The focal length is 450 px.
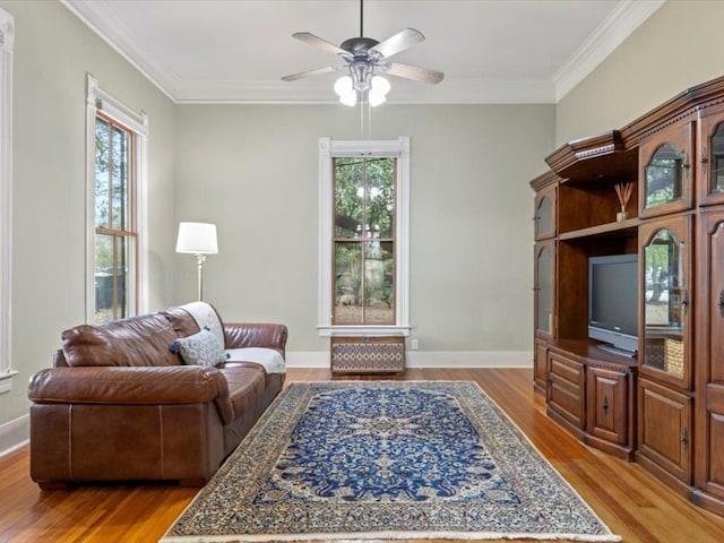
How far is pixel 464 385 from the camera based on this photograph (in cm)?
473

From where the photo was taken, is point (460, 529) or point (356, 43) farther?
point (356, 43)

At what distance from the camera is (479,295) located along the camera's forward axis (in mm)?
5742

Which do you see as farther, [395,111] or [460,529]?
[395,111]

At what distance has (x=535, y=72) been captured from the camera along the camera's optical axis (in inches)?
212

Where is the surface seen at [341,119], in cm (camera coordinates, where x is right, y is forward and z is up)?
(-26, 574, 193)

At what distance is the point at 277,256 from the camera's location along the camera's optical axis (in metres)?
5.77

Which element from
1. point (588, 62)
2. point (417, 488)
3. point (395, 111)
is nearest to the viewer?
point (417, 488)

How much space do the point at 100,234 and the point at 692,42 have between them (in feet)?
16.9

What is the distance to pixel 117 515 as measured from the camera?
222 centimetres

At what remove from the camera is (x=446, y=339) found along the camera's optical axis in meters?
5.76

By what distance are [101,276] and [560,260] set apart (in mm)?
4282

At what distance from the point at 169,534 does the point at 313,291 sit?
3.86 metres

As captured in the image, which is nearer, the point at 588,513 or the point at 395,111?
the point at 588,513

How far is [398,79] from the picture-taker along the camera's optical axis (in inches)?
215

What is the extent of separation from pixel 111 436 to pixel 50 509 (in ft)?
1.36

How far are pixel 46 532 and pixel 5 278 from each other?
5.69 feet

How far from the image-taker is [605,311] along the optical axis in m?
3.67

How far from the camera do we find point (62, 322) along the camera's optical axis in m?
3.62

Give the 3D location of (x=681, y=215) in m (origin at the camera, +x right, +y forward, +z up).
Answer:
(1.75, 2.48, 0.31)

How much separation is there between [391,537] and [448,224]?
425 centimetres

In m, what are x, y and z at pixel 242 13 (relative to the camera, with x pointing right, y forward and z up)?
(-1.07, 4.05, 2.31)

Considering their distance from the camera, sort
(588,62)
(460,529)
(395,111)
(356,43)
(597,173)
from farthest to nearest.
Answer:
(395,111), (588,62), (597,173), (356,43), (460,529)
